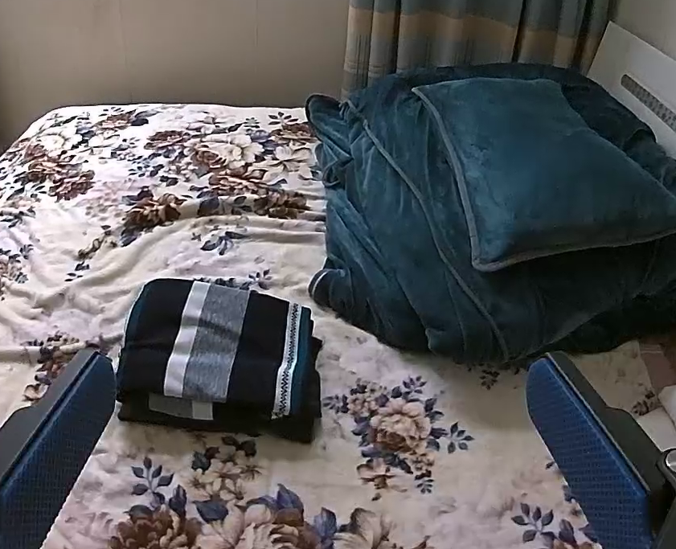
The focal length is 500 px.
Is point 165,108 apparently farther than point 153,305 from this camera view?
Yes

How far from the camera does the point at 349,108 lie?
3.868ft

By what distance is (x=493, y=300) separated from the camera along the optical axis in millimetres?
731

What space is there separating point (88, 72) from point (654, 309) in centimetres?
184.9

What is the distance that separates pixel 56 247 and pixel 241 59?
3.117 feet

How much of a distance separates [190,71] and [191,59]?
1.63 inches

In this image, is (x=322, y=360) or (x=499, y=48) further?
(x=499, y=48)

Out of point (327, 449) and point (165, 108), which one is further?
point (165, 108)

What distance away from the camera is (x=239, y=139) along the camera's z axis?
50.19 inches

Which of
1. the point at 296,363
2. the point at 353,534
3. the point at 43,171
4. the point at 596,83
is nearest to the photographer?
the point at 353,534

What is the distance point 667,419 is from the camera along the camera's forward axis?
0.671 metres

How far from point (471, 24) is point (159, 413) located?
1380 mm

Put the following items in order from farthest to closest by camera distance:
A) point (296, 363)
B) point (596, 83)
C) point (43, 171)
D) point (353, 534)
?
point (596, 83) > point (43, 171) > point (296, 363) > point (353, 534)

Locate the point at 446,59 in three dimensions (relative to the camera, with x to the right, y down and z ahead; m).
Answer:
(0.352, -0.671, 1.461)

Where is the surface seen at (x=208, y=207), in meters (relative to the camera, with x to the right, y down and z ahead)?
(-0.276, -0.139, 1.039)

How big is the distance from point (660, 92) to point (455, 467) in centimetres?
104.3

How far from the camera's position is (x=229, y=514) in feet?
2.057

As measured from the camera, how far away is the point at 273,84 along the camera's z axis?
1.606 m

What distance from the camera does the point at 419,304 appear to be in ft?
2.549

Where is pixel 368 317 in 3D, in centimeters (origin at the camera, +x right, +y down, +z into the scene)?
(5.1, 7.2, 84.6)

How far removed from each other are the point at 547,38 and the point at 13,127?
81.13 inches

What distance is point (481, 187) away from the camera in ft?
2.596

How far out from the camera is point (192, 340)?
0.766 metres
